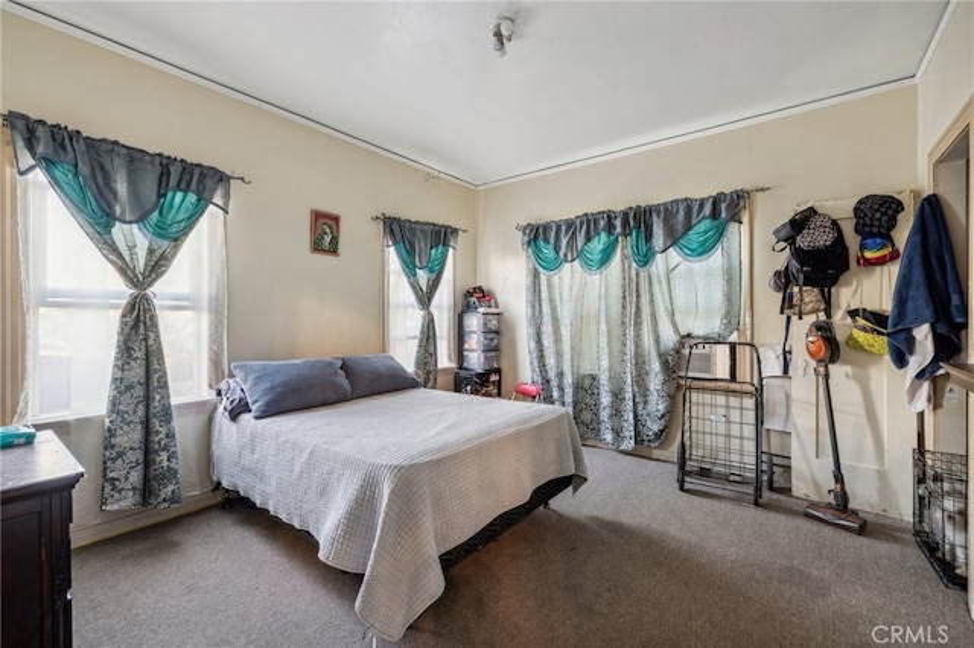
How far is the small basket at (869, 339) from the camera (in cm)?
268.2
